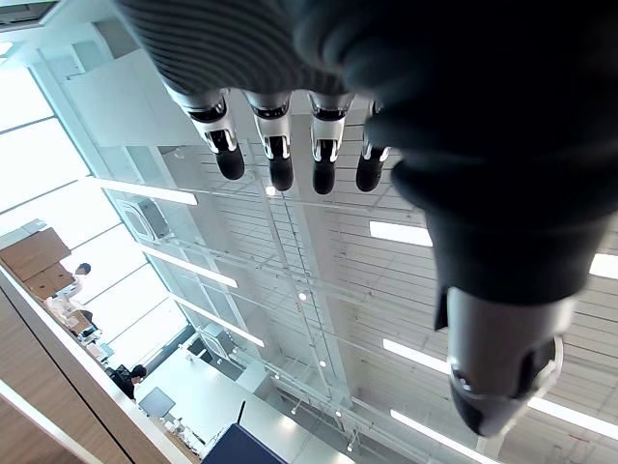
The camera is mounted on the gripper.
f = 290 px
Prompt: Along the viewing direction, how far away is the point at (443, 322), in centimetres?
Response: 7.2 centimetres

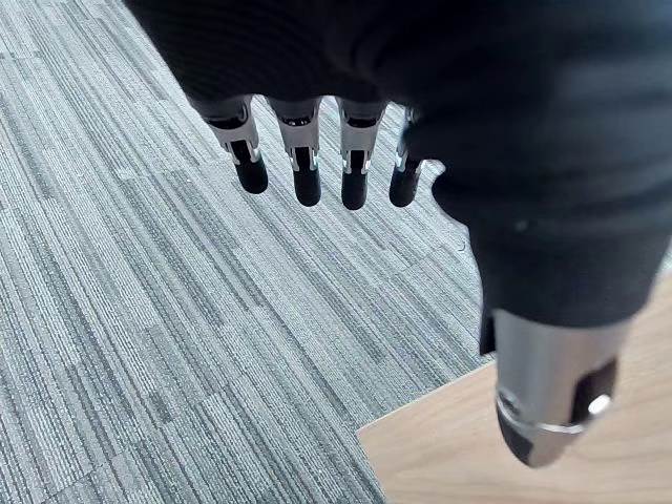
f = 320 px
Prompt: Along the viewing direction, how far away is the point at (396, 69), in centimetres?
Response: 4.9 centimetres

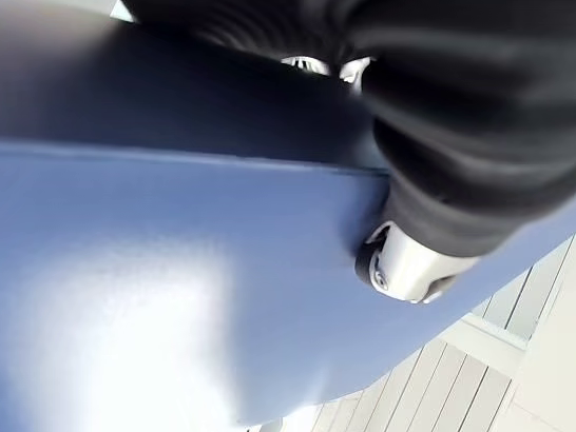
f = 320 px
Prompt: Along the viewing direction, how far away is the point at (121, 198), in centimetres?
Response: 6.0 centimetres

